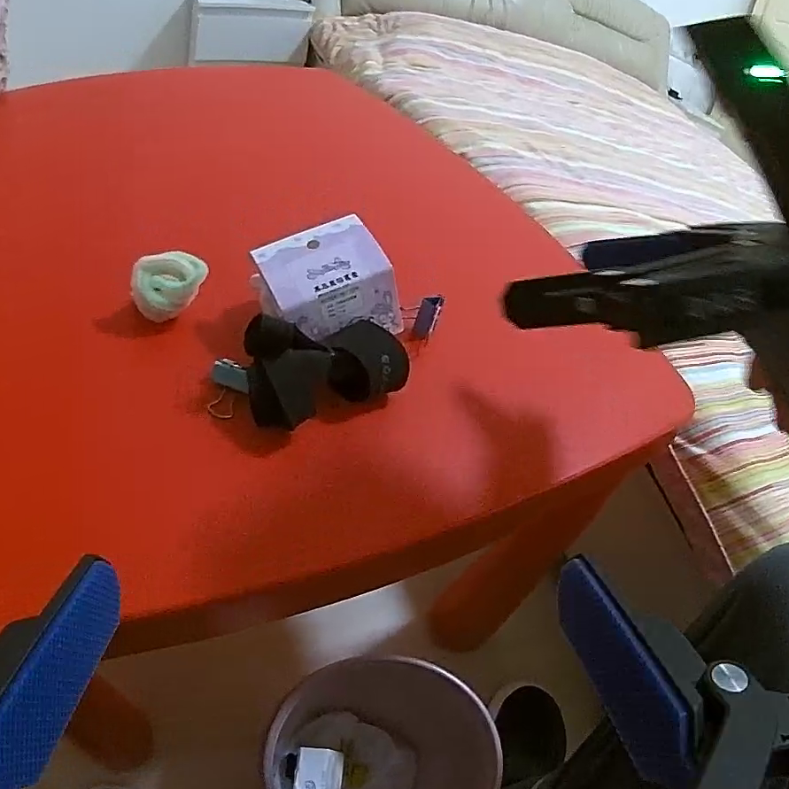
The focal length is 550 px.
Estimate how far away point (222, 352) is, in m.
0.29
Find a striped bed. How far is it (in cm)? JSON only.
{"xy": [599, 151], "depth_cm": 94.4}
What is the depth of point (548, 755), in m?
0.55
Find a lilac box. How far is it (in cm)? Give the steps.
Location: (323, 283)
Endpoints: (261, 298), (393, 270)
Span in pixels = sqrt((393 - 261)^2 + (298 - 270)^2) = 135 px
Actual span ≈ 7.1 cm
Depth = focal length * actual span / span in pixels = 550 * 7.1 / 135 = 28.9 cm
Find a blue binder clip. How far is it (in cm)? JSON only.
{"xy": [426, 317], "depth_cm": 32.0}
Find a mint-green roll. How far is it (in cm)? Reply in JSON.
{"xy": [167, 281], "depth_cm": 28.2}
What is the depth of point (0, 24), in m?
0.46
